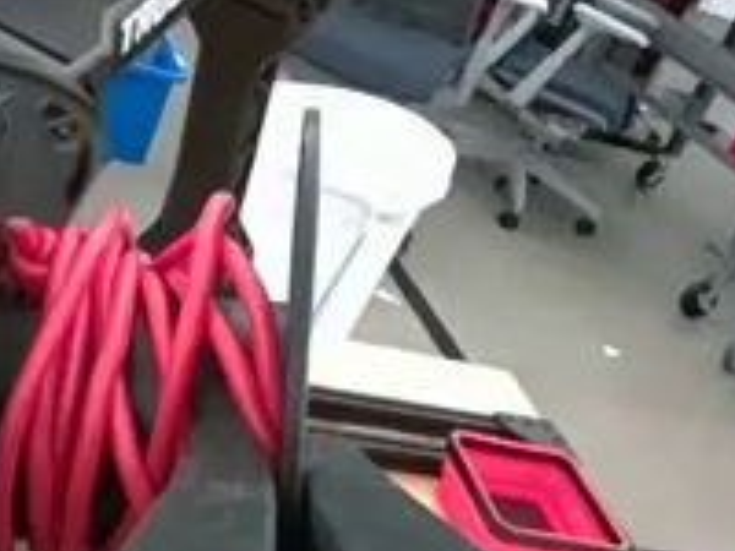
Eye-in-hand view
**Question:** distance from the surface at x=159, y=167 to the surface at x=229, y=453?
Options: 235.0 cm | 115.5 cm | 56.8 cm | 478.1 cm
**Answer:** 235.0 cm

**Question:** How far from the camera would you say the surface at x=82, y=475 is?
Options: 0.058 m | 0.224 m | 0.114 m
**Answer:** 0.114 m

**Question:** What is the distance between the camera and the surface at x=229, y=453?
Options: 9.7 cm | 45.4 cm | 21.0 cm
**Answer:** 9.7 cm

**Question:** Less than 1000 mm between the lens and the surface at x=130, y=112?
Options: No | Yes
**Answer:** No

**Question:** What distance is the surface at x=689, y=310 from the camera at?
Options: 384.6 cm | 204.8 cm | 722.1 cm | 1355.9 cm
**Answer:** 384.6 cm

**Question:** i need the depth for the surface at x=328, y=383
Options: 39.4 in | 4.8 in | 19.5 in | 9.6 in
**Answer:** 39.4 in

